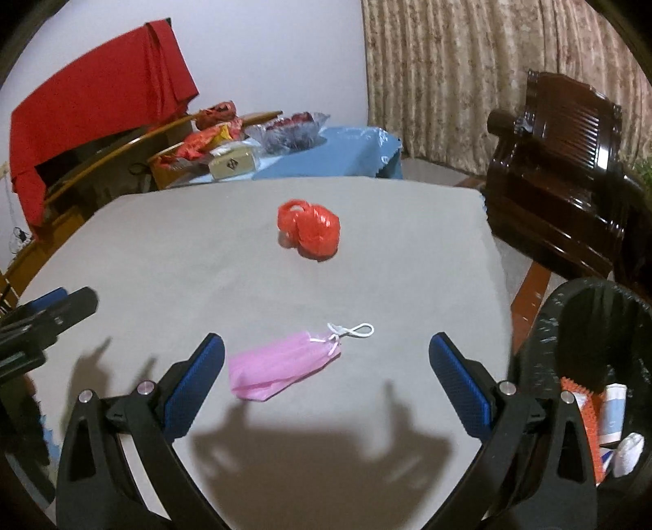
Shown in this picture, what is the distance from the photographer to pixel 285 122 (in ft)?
2.201

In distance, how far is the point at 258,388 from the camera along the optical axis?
6.54 inches

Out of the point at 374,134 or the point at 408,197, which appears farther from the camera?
the point at 374,134

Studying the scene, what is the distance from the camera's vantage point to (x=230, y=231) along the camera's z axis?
1.192ft

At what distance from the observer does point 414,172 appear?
1.753m

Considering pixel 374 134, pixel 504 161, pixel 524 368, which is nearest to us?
pixel 524 368

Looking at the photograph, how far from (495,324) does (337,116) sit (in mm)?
2318

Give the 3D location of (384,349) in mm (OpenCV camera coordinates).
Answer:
(47, 66, 193)

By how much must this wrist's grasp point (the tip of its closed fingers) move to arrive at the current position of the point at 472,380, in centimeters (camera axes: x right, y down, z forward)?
(4.8, 0.2, -6.1)

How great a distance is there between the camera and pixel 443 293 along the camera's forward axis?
0.228 metres

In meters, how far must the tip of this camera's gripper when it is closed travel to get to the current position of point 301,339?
0.067

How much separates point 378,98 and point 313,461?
2618mm

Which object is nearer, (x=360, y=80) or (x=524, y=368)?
(x=524, y=368)

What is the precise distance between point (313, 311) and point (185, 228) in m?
0.314

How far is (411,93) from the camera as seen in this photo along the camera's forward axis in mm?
1696

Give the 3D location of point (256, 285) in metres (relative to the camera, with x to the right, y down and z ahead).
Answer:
(-0.078, 0.020, 0.265)

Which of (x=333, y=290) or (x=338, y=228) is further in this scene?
(x=338, y=228)

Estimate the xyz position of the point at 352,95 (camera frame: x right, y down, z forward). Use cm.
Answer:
(23.7, -163.4, 196.3)

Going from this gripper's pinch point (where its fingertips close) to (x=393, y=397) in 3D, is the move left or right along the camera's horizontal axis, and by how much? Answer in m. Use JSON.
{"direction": "right", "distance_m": 0.047}

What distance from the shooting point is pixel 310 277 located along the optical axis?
266mm

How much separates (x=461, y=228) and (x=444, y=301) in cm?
14.5

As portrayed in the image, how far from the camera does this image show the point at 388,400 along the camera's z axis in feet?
0.523

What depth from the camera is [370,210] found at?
0.359m

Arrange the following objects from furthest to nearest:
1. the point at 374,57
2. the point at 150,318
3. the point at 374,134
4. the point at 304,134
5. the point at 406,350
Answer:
the point at 374,57 → the point at 374,134 → the point at 304,134 → the point at 150,318 → the point at 406,350

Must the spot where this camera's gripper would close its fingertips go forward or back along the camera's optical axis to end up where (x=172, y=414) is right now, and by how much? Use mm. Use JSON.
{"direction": "back", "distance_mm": 73}

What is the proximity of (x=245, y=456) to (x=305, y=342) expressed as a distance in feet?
0.336

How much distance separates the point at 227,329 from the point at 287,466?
140 millimetres
